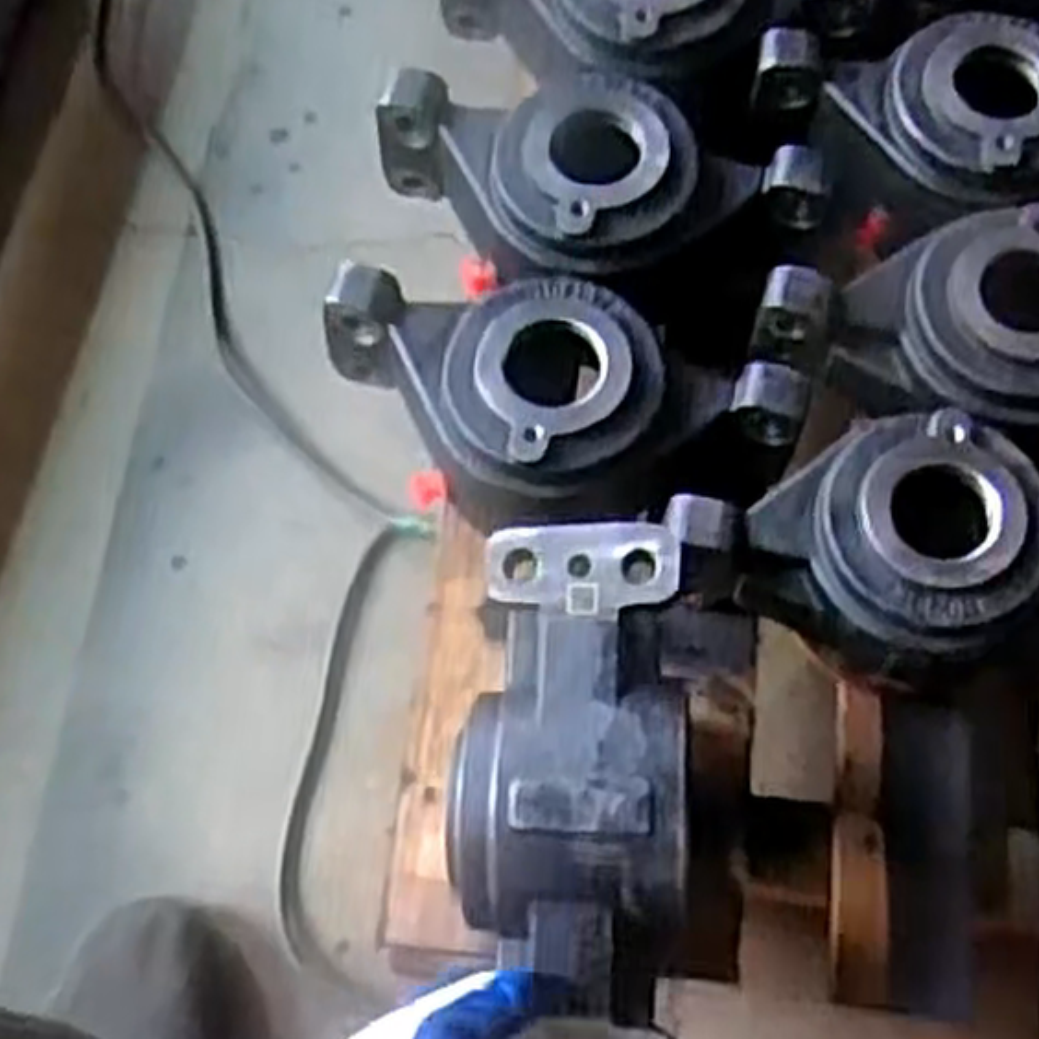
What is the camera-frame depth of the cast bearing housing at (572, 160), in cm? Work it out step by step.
Edge pixels: (382, 168), (821, 177)
Real size across the line of sight ~ 22.0 cm
Apparent size = sqrt((821 - 382)**2 + (177 - 168)**2) = 439 px
Focal length ~ 1420 px
Depth = focal length * real size / apparent size = 1420 * 22.0 / 439 = 71.2 cm
